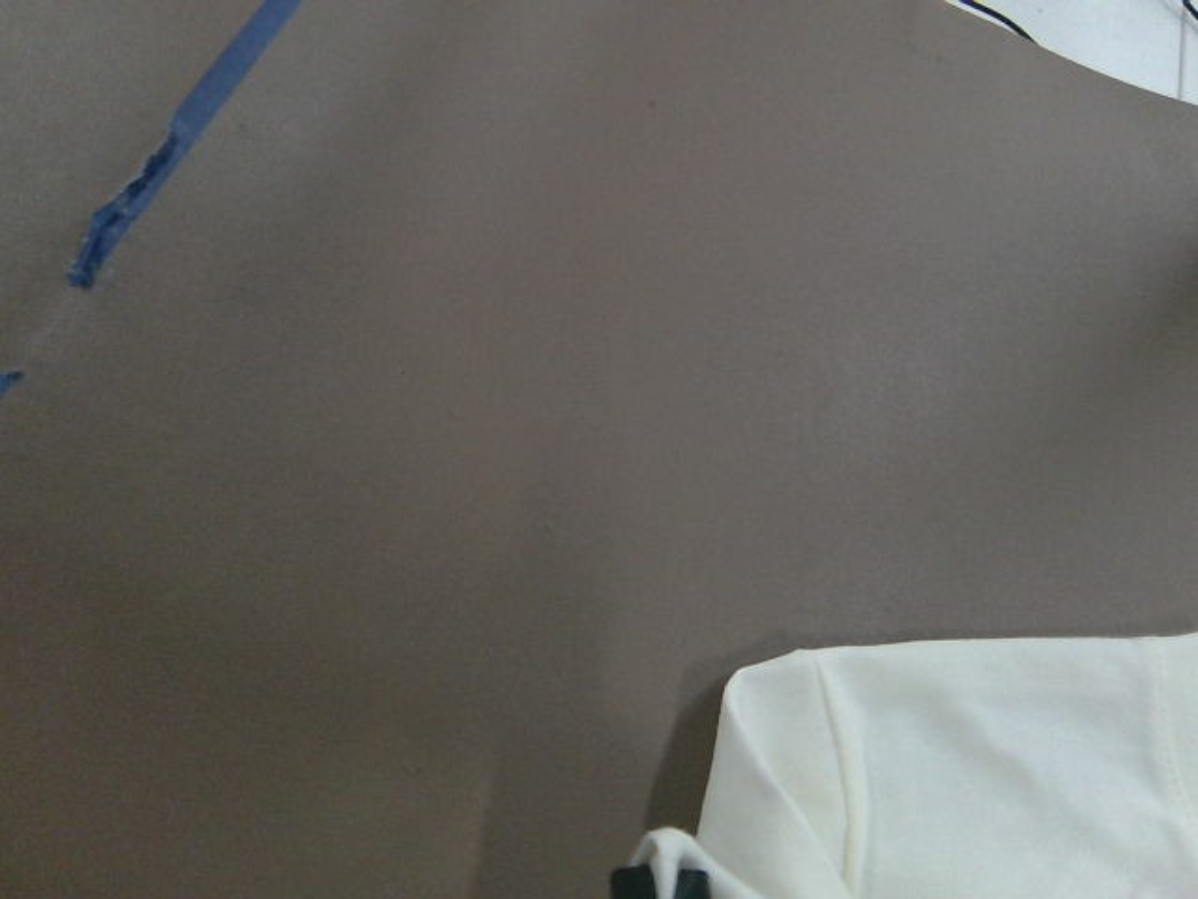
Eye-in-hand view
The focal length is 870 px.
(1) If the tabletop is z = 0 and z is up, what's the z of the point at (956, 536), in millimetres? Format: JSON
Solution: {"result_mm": 0}
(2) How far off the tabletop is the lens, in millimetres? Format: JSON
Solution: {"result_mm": 218}
